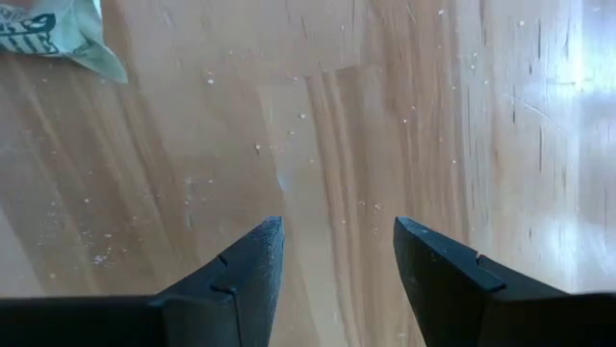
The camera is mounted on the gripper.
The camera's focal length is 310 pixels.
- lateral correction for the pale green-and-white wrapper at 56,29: left
